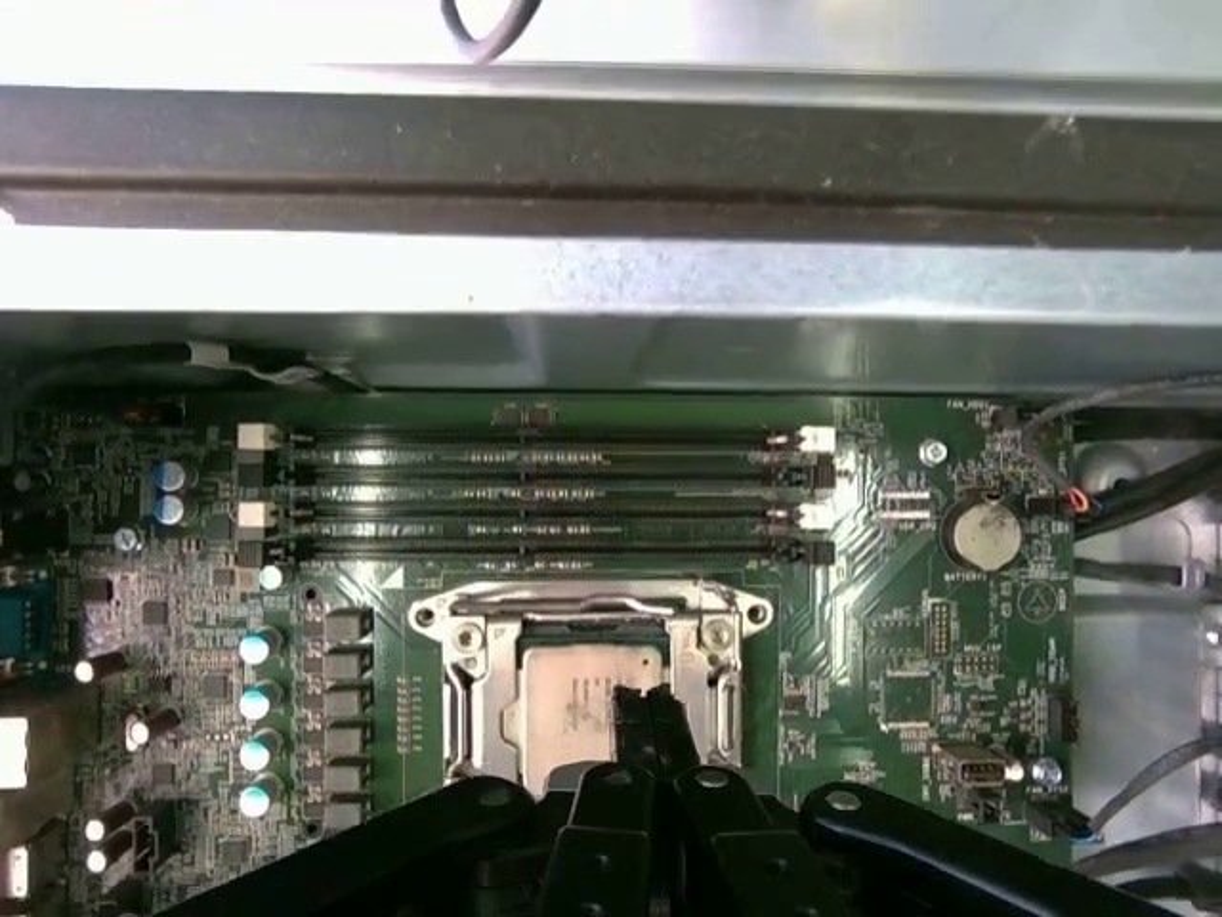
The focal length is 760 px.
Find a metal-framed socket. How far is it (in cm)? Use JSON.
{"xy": [478, 660], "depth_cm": 21.3}
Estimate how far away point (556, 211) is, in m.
0.066
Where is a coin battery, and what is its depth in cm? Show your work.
Position in the image: (986, 532)
Edges: (952, 504), (1010, 562)
Span in pixels = sqrt((1010 - 952)^2 + (562 - 504)^2) = 82 px
True span: about 2.3 cm
Distance from the camera = focal length * true span / span in pixels = 760 * 2.3 / 82 = 21.3 cm
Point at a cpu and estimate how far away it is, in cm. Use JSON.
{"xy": [569, 692], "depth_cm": 21.0}
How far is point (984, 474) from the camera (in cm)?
22.5
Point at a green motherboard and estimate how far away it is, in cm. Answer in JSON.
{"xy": [896, 667], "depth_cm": 22.3}
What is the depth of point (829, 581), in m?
0.222
